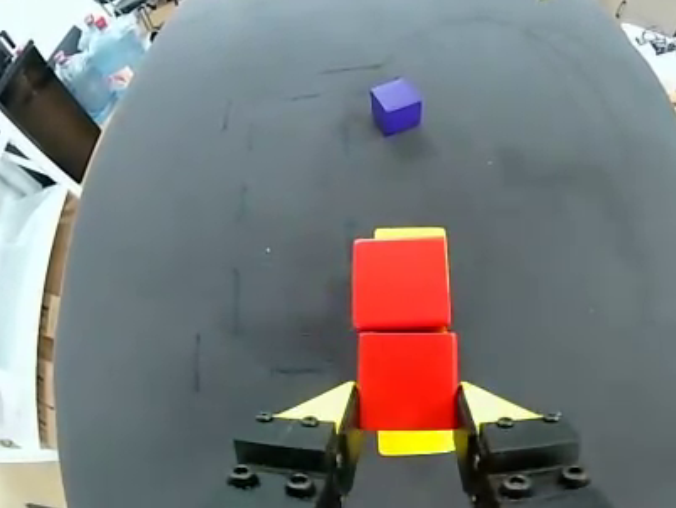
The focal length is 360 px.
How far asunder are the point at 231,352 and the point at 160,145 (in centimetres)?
22.2

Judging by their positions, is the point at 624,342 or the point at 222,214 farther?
the point at 222,214

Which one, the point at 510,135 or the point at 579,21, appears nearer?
the point at 510,135

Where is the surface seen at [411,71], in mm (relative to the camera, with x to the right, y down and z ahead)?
(64, -177, 305)

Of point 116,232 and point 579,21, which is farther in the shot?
point 579,21

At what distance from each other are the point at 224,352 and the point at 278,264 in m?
0.074

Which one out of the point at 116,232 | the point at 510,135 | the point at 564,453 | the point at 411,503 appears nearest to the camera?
the point at 564,453

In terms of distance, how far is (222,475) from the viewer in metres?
0.207

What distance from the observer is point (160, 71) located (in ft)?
1.224

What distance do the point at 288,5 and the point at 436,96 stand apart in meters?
0.262

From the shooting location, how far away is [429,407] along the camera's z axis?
3.77 inches

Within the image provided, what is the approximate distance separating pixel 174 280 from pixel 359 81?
23.9cm

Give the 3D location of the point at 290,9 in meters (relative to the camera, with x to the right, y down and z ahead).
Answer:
(-0.078, -0.312, 0.378)

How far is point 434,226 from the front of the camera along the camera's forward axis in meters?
0.245

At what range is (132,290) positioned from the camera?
267 mm

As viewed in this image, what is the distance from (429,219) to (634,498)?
0.909ft

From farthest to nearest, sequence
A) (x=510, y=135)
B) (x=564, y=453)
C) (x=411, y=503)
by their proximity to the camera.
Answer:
(x=510, y=135), (x=411, y=503), (x=564, y=453)

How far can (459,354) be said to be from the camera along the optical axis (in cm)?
21.2

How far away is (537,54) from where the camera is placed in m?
0.297

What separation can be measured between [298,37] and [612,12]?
1930mm

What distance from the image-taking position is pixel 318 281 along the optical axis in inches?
9.64

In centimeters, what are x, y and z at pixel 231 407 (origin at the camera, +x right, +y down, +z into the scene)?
(-7.8, 10.5, 22.3)

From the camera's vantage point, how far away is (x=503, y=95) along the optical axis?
28.1 centimetres
